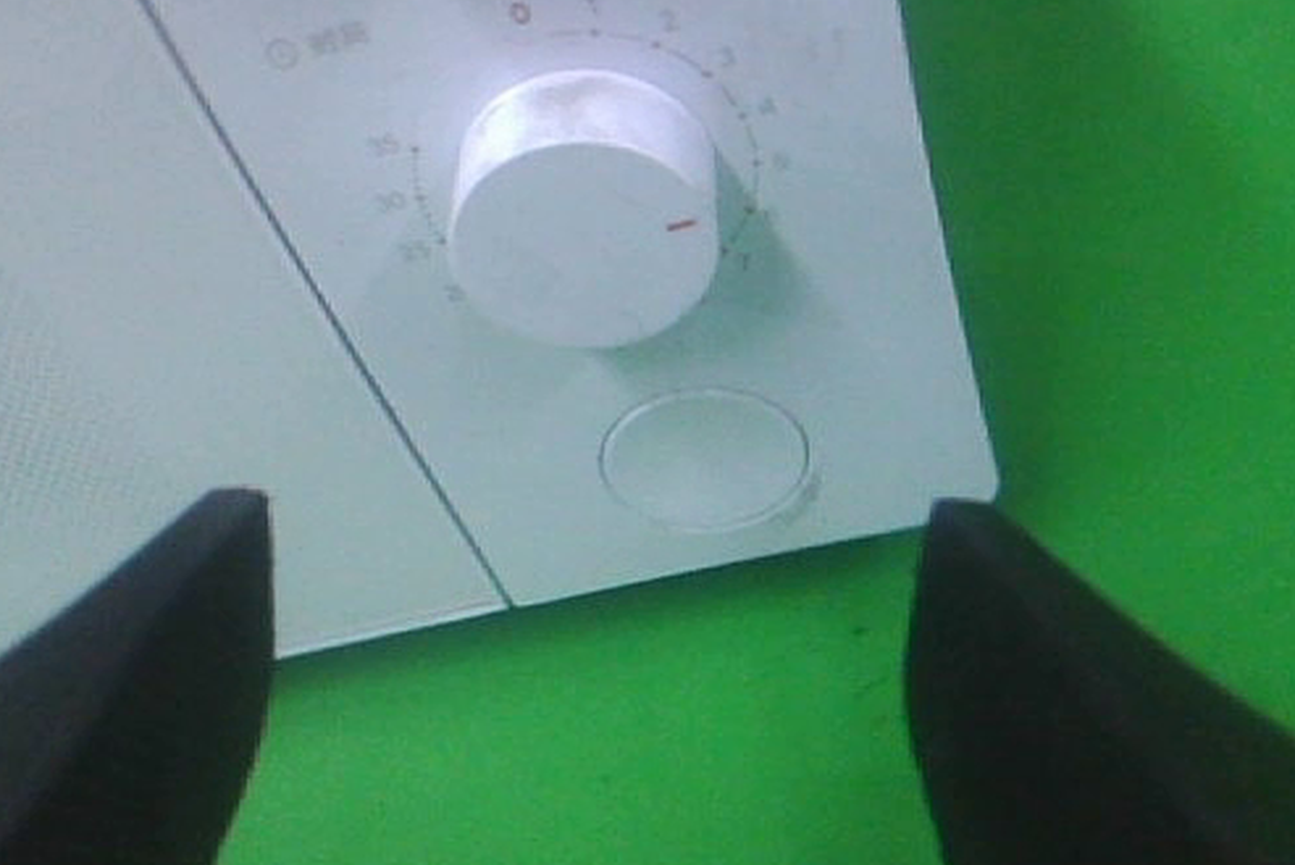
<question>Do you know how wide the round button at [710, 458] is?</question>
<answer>Somewhere near 3.3 centimeters.</answer>
